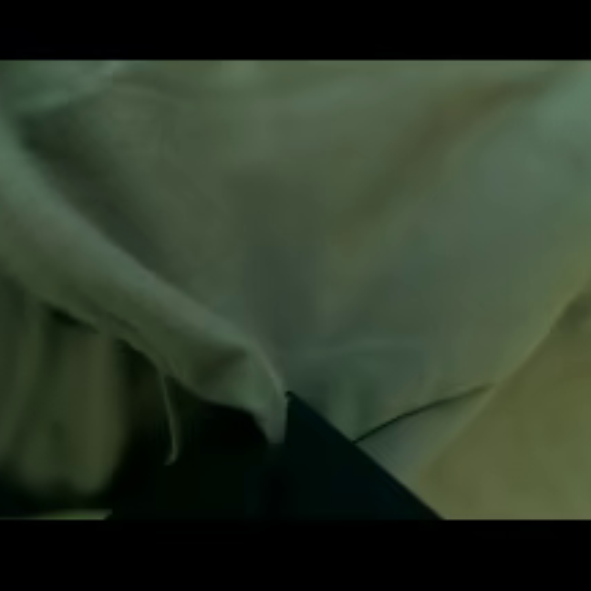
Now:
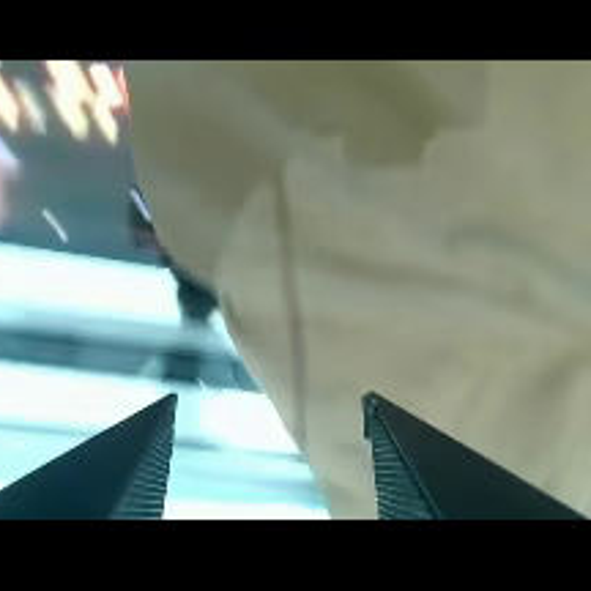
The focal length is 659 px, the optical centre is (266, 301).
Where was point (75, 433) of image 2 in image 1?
out of view
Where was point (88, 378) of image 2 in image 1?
out of view
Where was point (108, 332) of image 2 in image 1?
out of view
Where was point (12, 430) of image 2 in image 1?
out of view
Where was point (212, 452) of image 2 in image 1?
out of view
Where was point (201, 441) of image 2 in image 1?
out of view
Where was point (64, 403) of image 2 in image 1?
out of view
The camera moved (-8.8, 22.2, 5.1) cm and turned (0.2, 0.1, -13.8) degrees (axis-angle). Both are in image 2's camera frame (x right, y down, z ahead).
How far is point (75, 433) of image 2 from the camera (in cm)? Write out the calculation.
Match in image 1: out of view, so can't triangulate
Depth by eye ≈ 26.8 cm
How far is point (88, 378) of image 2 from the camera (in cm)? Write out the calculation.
Match in image 1: out of view, so can't triangulate
Depth by eye ≈ 25.9 cm
